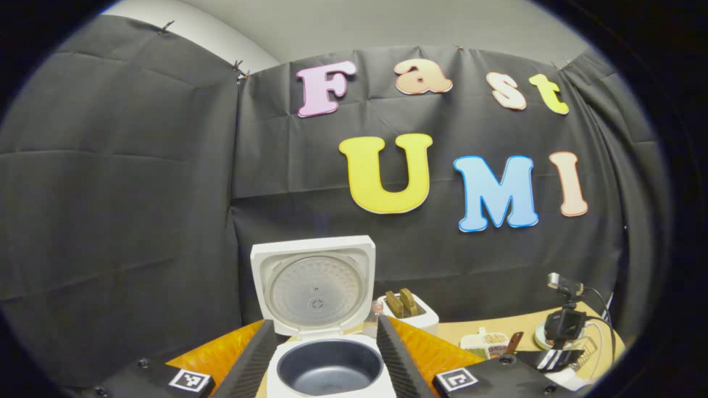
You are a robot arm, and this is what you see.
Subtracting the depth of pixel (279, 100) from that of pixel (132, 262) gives -538 millimetres.
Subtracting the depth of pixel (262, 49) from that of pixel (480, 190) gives -1212 millimetres.
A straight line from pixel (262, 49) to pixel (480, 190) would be 2710 millimetres long.
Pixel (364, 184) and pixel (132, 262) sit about 880 millimetres from each other.
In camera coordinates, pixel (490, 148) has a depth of 797 millimetres.
